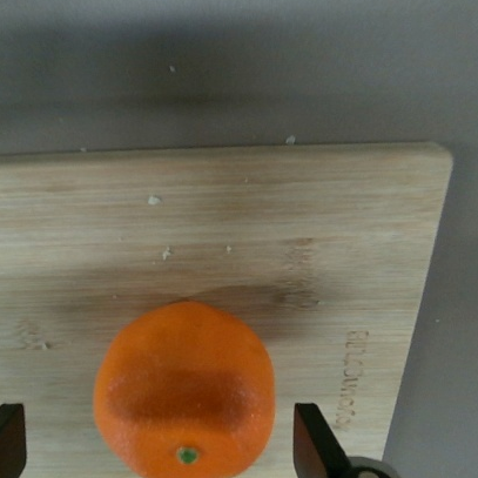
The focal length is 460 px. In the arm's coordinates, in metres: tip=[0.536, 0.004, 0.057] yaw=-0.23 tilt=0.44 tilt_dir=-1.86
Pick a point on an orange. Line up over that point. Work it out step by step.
Orange: at (183, 388)
Where the gripper would land: (160, 413)
Gap right in the picture ≈ 0.008 m
Gap up in the picture ≈ 0.012 m
Picture right, in the arm's axes = (cos(yaw), sin(yaw)) = (cos(-0.23), sin(-0.23)) = (0.974, -0.228)
Picture up, in the arm's axes = (-sin(yaw), cos(yaw)) = (0.228, 0.974)
Move = gap right · picture right + gap up · picture up = 0.008 · (0.974, -0.228) + 0.012 · (0.228, 0.974) = (0.011, 0.010) m
New position = tip + move = (0.536, 0.004) + (0.011, 0.010) = (0.547, 0.014) m
Distance to move = √(0.011² + 0.010²) = 0.015 m
Already lined up (within 0.02 m)? 0.015 < 0.02, so yes
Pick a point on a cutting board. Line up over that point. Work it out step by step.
Cutting board: at (25, 258)
Where the gripper would land: (160, 413)
Gap right in the picture ≈ -0.059 m
Gap up in the picture ≈ 0.034 m
Picture right, in the arm's axes = (cos(yaw), sin(yaw)) = (cos(-0.23), sin(-0.23)) = (0.974, -0.228)
Picture up, in the arm's axes = (-sin(yaw), cos(yaw)) = (0.228, 0.974)
Move = gap right · picture right + gap up · picture up = -0.059 · (0.974, -0.228) + 0.034 · (0.228, 0.974) = (-0.050, 0.047) m
New position = tip + move = (0.536, 0.004) + (-0.050, 0.047) = (0.486, 0.051) m
Distance to move = √((-0.050)² + 0.047²) = 0.069 m
Already lined up (within 0.02 m)? 0.069 ≥ 0.02, so no
